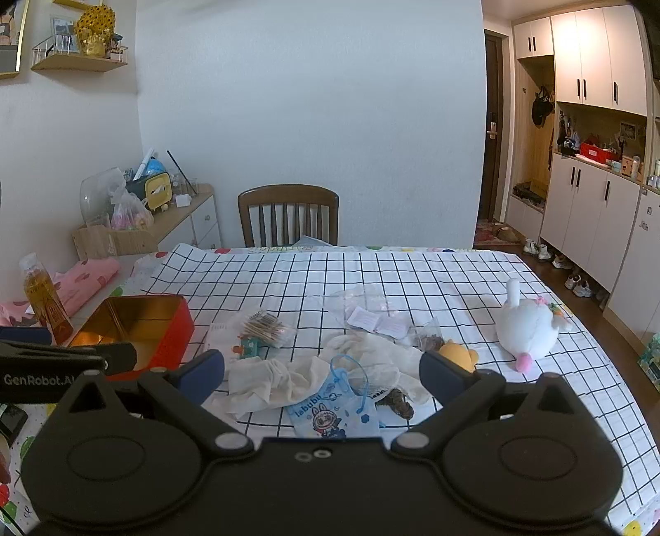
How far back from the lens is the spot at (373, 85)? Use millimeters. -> I'd say 1107 mm.
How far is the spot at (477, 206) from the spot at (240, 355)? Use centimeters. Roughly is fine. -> It's about 140 cm.
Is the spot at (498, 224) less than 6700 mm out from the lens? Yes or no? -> yes
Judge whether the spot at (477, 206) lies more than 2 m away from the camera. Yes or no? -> no
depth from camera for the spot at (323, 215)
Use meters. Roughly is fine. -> The camera is 1.29 m from the spot at (323, 215).
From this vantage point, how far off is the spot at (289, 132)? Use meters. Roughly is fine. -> Its depth is about 1.21 m.
